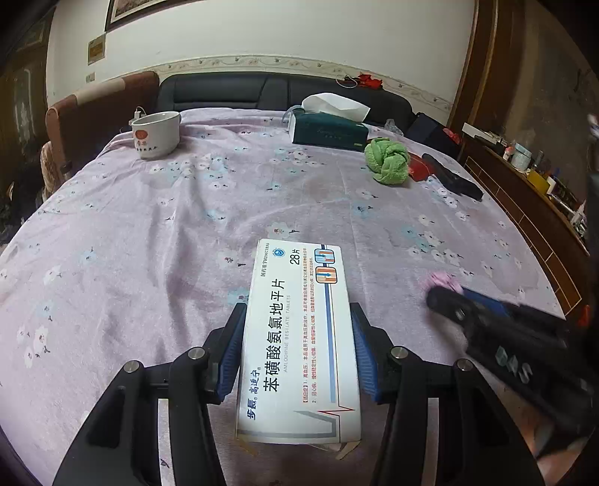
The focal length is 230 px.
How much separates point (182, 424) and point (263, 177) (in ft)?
0.92

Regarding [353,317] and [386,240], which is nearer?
[353,317]

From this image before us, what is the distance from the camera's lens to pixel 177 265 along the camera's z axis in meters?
0.16

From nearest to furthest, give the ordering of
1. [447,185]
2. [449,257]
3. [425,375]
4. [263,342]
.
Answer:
1. [425,375]
2. [263,342]
3. [449,257]
4. [447,185]

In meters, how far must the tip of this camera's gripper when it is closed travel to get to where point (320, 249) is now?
0.04

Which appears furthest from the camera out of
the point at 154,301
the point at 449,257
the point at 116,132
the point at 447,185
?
the point at 116,132

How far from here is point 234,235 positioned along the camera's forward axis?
0.20m

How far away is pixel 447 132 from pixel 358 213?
4.312 ft

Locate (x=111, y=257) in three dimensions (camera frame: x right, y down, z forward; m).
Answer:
(-0.168, 0.008, 0.157)

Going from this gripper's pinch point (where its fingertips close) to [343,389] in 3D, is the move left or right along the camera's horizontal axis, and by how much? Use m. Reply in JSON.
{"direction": "right", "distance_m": 0.019}

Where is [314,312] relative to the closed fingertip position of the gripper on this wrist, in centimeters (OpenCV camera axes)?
(0.8, -0.4, -2.4)

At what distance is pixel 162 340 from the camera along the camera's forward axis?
0.398ft

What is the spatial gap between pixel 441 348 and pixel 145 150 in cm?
44.8

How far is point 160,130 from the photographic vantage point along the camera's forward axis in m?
0.27

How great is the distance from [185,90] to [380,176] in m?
1.55

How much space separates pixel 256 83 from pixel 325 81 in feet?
1.42

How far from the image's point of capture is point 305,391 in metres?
0.08

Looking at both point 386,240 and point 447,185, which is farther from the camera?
point 447,185

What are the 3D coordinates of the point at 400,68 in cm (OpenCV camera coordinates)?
(72.7, -127.6, 113.4)

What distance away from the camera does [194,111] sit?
506 mm

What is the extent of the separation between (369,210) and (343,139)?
206 mm

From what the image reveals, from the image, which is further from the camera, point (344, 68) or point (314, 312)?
point (344, 68)

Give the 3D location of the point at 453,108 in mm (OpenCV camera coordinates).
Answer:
(1041, -941, 1062)

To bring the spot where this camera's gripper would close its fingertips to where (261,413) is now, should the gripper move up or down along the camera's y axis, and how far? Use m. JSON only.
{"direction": "down", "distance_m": 0.029}

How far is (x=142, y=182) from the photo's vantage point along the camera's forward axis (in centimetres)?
24.4

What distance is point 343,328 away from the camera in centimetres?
10.2

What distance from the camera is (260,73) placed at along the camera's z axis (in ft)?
3.82
